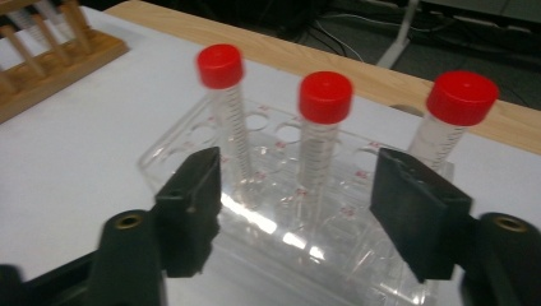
So how far away from us is point (332,23) in this picture? Roughly is fine. Don't use digits.

one thousand seven hundred eight millimetres

If I'm looking through this camera, how far away is point (72,255)? Roughly is fine. Don't use digits.

one hundred ninety-five millimetres

For this photo, is point (28,214) or point (33,139) closer to the camera?

point (28,214)

